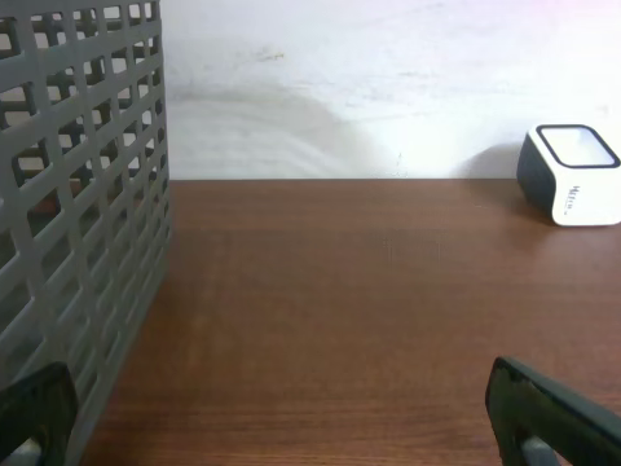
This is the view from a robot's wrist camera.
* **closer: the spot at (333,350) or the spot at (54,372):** the spot at (54,372)
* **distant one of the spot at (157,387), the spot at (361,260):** the spot at (361,260)
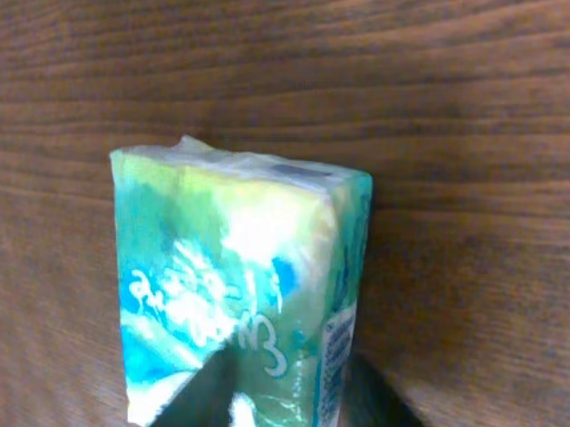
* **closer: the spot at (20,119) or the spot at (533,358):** the spot at (533,358)
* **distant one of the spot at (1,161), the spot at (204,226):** the spot at (1,161)
